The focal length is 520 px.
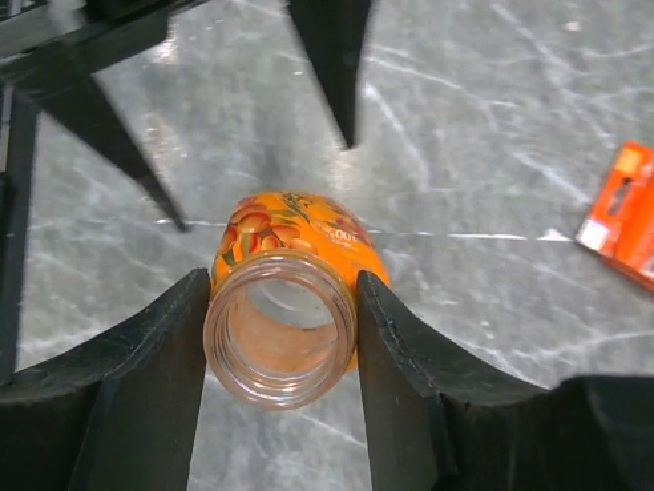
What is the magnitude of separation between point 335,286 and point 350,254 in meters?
0.023

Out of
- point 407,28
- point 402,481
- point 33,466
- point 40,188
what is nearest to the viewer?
point 33,466

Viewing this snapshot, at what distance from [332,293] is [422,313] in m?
0.293

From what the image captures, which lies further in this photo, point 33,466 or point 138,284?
point 138,284

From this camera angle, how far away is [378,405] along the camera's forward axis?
4.09 inches

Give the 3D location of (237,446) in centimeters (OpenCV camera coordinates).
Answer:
(-6.9, 15.3, 40.3)

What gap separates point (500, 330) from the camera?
423 millimetres

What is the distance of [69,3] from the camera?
0.405 metres

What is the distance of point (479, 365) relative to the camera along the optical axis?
0.276ft

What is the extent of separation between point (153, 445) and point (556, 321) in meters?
0.398

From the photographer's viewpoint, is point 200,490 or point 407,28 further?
point 407,28

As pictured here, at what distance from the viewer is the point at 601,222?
422 mm

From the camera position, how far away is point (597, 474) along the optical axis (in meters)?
0.034

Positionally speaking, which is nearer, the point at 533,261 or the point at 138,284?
the point at 138,284

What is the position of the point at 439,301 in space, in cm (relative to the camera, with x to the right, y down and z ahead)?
(8.8, 4.4, 42.0)

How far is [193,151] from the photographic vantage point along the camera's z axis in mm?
408

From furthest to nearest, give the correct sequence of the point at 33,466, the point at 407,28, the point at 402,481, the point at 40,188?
1. the point at 407,28
2. the point at 40,188
3. the point at 402,481
4. the point at 33,466

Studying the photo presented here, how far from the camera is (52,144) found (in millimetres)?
398

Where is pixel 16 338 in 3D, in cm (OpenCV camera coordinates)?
(-24.0, 7.2, 39.5)

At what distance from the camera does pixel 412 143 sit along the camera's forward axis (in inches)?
16.63

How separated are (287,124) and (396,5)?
0.444 feet

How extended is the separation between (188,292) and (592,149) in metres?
0.411

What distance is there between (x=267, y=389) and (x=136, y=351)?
61 millimetres
